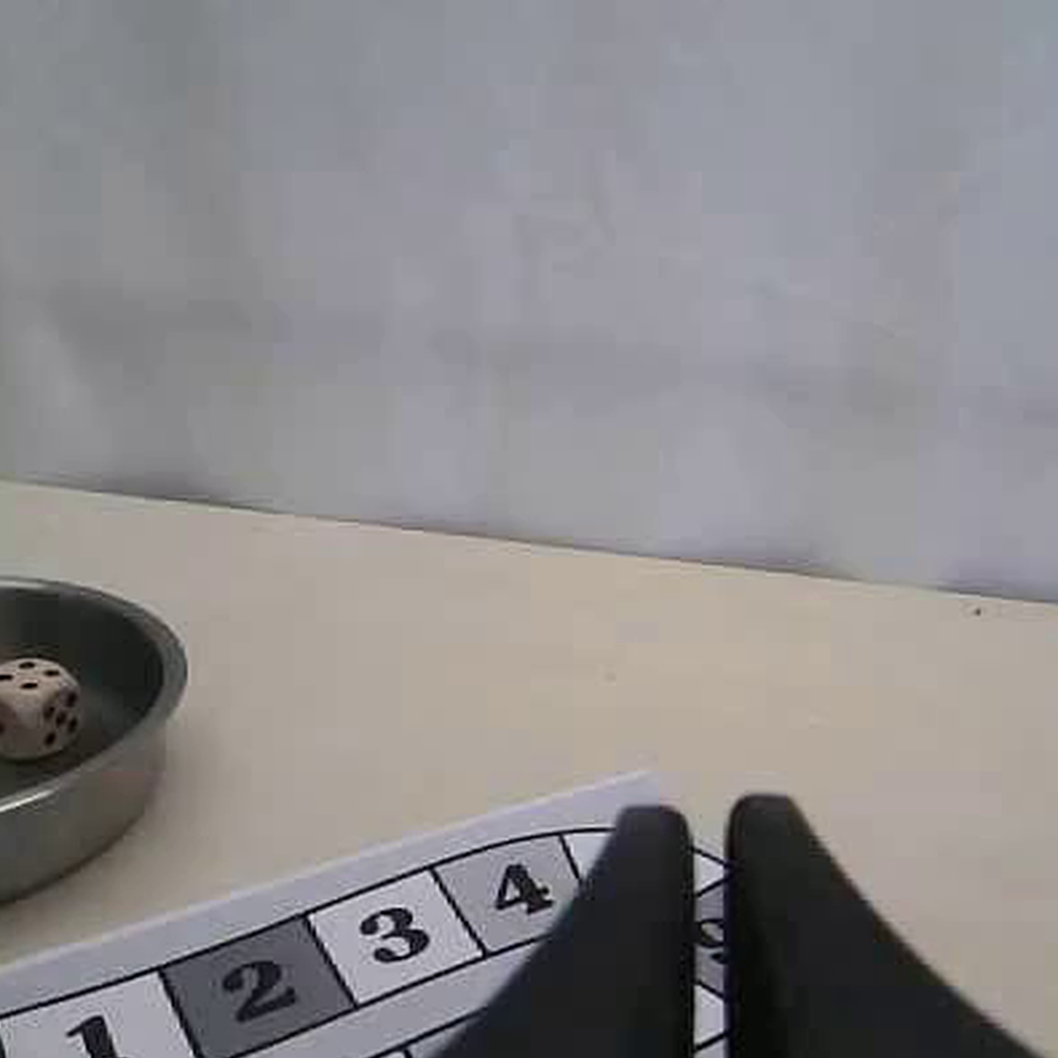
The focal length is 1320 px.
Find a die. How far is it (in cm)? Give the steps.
Pixel: (28, 705)
Edge pixels: (26, 657), (26, 762)
Size in pixels = 762 - 657 = 105 px
Physical size ≈ 4.1 cm
Depth = focal length * physical size / size in pixels = 1320 * 4.1 / 105 = 51.5 cm
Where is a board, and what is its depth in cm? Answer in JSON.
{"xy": [204, 925], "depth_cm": 43.2}
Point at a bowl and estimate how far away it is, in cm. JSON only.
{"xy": [119, 772], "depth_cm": 44.4}
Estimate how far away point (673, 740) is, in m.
0.561
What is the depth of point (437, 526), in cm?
73.6
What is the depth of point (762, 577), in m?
0.727
